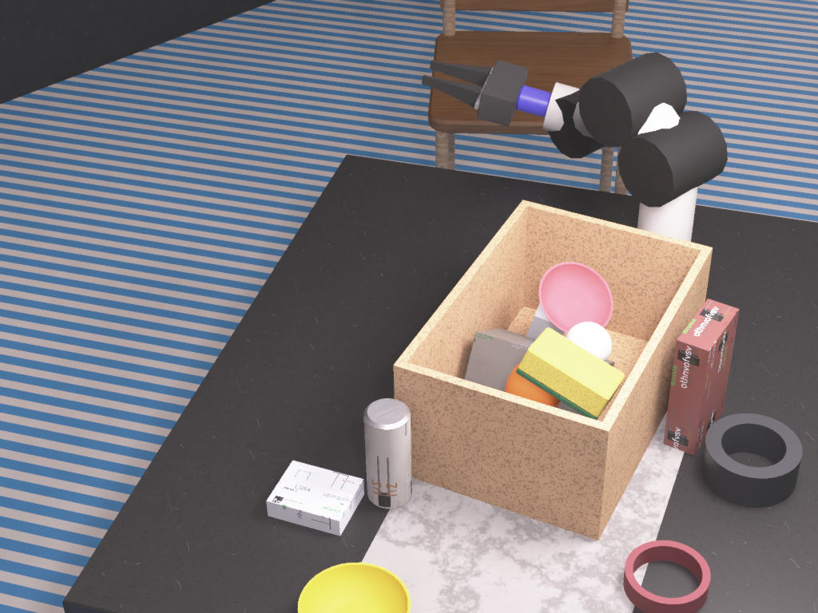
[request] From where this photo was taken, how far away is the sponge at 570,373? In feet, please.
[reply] Approximately 5.3 feet.
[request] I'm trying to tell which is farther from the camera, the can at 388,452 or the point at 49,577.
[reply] The point at 49,577.
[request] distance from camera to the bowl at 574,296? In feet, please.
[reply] Approximately 6.0 feet.
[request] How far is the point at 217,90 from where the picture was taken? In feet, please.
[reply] Approximately 13.1 feet.
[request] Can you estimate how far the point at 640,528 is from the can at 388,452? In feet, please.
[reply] Approximately 1.0 feet.
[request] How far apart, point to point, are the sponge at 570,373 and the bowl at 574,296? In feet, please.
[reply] Approximately 0.8 feet.
